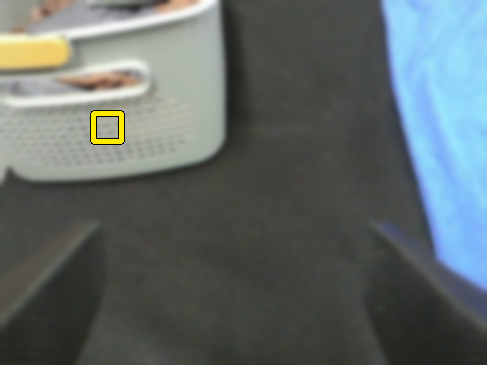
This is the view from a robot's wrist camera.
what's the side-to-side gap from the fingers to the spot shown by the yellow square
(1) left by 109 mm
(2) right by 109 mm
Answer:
1
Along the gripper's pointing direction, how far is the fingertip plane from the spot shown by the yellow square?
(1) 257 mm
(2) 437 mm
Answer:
1
